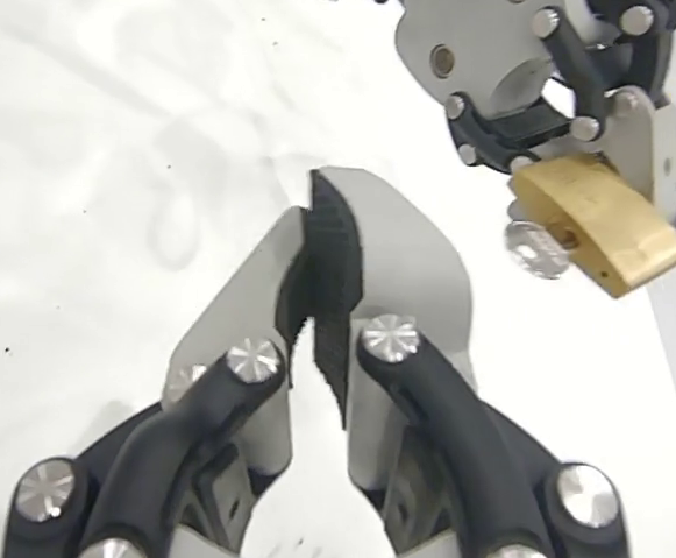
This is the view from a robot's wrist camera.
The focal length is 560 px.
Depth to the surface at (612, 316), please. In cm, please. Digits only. 47.5
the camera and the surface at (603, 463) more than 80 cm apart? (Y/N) N
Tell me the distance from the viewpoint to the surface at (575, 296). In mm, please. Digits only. 464
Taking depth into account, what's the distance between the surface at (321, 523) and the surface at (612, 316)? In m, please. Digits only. 0.304
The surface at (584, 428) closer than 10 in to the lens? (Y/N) N
